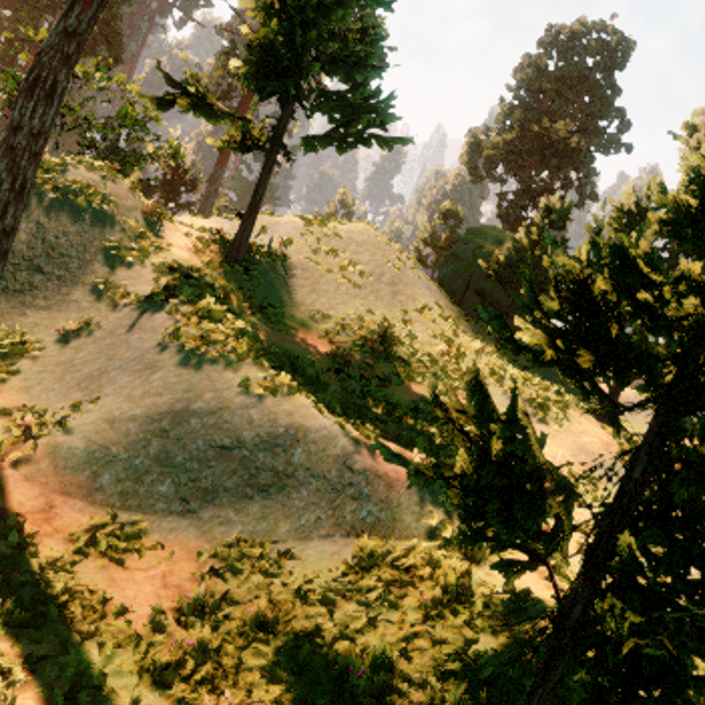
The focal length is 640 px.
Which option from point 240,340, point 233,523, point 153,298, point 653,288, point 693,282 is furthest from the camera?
point 153,298

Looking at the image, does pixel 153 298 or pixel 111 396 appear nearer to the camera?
pixel 111 396

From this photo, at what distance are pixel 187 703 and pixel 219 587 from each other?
1.87 metres

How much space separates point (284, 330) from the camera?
1726 cm

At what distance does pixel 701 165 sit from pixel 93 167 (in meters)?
17.4

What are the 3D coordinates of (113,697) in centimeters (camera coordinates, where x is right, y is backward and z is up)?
(-242, -792, -352)

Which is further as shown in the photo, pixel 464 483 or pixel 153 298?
pixel 153 298

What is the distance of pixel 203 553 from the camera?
413 inches

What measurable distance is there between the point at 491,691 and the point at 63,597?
5.28m

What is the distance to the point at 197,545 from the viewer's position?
35.2 feet

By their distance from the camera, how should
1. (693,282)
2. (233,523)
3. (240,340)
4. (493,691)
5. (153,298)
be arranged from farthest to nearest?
(153,298), (240,340), (233,523), (493,691), (693,282)

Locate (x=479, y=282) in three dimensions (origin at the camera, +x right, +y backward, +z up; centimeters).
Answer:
(545, -2682, 307)

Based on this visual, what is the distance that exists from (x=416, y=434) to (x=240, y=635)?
558 cm

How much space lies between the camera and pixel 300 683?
27.0ft

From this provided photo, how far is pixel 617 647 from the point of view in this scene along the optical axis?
13.1 feet

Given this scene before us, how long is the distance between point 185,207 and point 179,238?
94.4 feet

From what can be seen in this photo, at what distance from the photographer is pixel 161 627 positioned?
899 cm

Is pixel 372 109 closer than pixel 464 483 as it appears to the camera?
No

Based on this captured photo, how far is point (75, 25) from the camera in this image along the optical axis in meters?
10.7

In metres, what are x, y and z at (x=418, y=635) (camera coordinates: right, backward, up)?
(0.92, -8.89, -3.51)

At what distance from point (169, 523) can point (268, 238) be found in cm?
1185

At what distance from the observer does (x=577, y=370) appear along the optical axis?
14.4 feet

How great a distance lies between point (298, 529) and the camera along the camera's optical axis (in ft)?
35.5
